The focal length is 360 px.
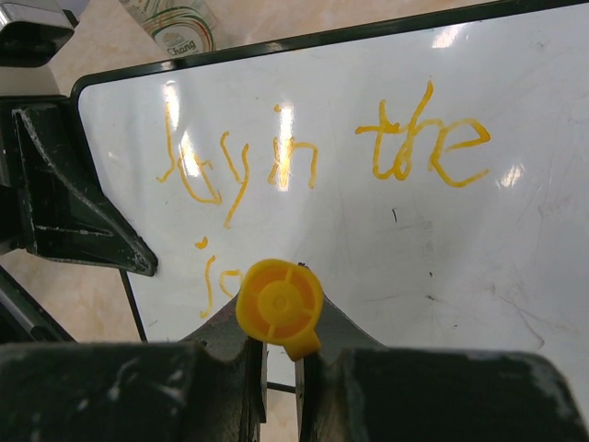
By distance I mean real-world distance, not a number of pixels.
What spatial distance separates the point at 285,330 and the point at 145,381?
4.3cm

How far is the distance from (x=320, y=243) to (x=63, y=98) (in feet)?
0.634

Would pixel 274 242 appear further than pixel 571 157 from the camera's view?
Yes

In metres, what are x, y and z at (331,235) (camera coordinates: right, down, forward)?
(0.020, 0.006, 0.190)

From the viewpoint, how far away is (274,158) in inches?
7.34

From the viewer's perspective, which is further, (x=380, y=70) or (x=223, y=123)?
(x=223, y=123)

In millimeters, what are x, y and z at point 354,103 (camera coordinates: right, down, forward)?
(27, -55, 164)

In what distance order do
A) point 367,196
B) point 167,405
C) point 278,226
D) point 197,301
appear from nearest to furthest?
point 167,405 → point 367,196 → point 278,226 → point 197,301

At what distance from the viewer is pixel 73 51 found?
558 mm

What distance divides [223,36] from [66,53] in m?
0.330

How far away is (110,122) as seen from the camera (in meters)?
0.215

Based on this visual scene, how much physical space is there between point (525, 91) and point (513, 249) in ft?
0.220

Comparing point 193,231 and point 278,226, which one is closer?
point 278,226

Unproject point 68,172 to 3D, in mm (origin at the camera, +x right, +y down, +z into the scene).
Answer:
(-140, -32, 221)

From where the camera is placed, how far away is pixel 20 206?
0.225 metres

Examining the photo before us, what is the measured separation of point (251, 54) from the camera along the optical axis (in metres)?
0.172

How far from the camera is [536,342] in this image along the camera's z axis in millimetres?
172

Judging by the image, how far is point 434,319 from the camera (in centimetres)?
18.7

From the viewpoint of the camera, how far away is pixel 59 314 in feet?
1.267

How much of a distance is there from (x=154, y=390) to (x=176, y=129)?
0.189m

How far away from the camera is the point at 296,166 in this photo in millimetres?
184

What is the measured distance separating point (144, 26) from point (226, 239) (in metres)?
0.261

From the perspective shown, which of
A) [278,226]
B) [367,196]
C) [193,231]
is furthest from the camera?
[193,231]
